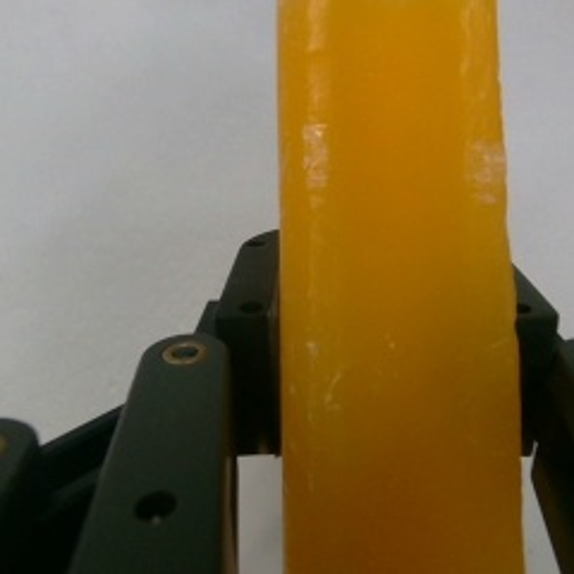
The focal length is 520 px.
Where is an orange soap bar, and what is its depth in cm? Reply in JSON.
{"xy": [398, 302], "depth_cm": 7.4}
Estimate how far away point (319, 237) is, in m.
0.07
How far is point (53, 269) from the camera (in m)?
0.18
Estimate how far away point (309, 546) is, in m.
0.07
